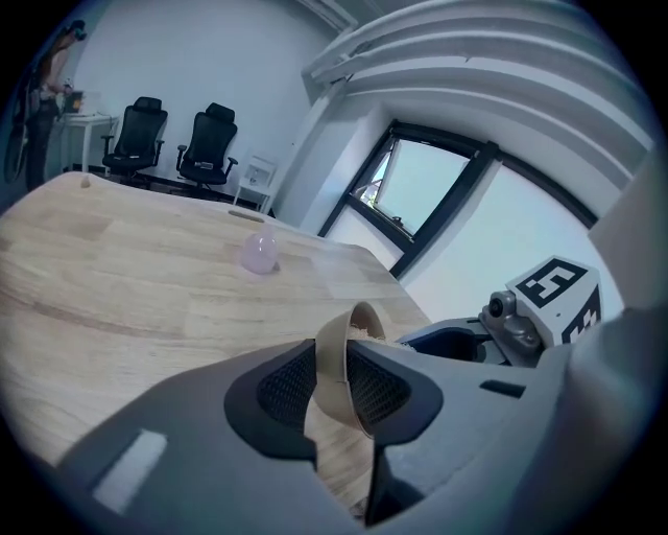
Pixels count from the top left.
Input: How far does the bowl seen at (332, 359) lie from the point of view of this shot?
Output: About 9.7 centimetres
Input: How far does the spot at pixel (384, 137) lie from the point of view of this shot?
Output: About 121.3 centimetres
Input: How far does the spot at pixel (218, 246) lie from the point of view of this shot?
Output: About 29.5 centimetres
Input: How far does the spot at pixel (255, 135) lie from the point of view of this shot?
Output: About 151.5 centimetres
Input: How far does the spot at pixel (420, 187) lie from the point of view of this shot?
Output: About 113.5 centimetres
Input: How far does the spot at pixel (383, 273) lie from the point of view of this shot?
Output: About 74.8 centimetres
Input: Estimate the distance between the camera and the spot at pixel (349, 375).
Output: About 9.3 centimetres
